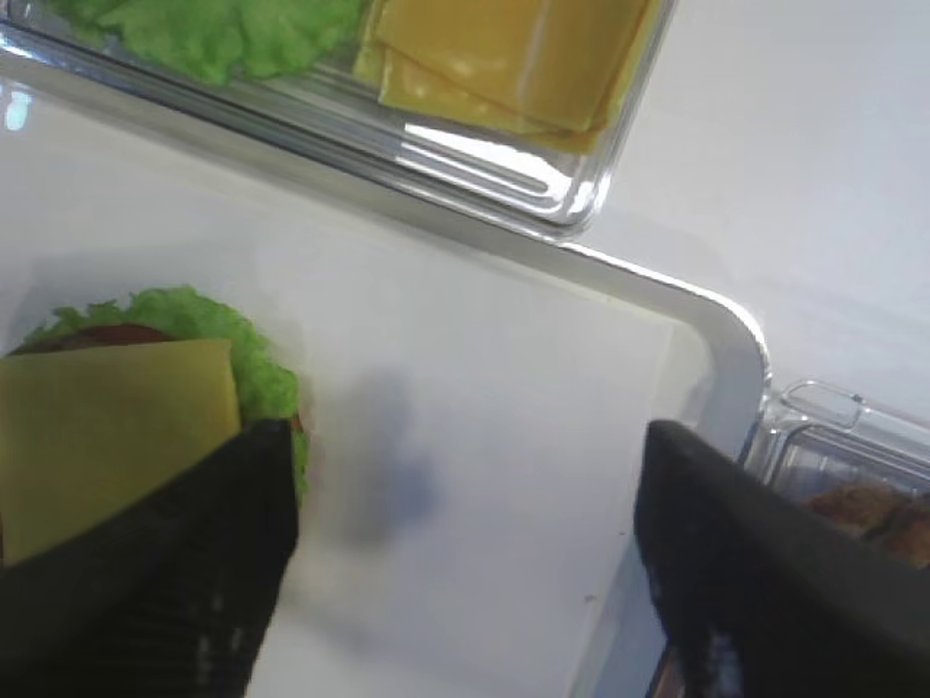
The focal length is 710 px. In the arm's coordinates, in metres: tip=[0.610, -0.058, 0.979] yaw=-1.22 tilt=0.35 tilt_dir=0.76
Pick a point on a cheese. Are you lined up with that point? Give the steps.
Cheese: at (102, 422)
Where the gripper would land: (520, 394)
Error right in the image ~ -0.130 m
Error up in the image ~ -0.005 m
Image right, in the arm's axes = (cos(yaw), sin(yaw)) = (cos(-1.22), sin(-1.22)) = (0.344, -0.939)
Image up, in the arm's axes = (-sin(yaw), cos(yaw)) = (0.939, 0.344)
Move = error right * image right + error up * image up = -0.130 * (0.344, -0.939) + (-0.005) * (0.939, 0.344) = (-0.049, 0.120) m
Target = tip + move = (0.610, -0.058) + (-0.049, 0.120) = (0.561, 0.062) m
Length of the move = sqrt((-0.049)**2 + 0.120**2) = 0.130 m
Lined up (within 0.02 m)? 0.130 >= 0.02, so no
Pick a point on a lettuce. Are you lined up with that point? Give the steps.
Lettuce: at (182, 313)
Where the gripper would land: (520, 394)
Error right in the image ~ -0.115 m
Error up in the image ~ 0.029 m
Image right, in the arm's axes = (cos(yaw), sin(yaw)) = (cos(-1.22), sin(-1.22)) = (0.344, -0.939)
Image up, in the arm's axes = (-sin(yaw), cos(yaw)) = (0.939, 0.344)
Move = error right * image right + error up * image up = -0.115 * (0.344, -0.939) + 0.029 * (0.939, 0.344) = (-0.012, 0.118) m
Target = tip + move = (0.610, -0.058) + (-0.012, 0.118) = (0.598, 0.060) m
Length of the move = sqrt((-0.012)**2 + 0.118**2) = 0.119 m
Lined up (within 0.02 m)? 0.119 >= 0.02, so no
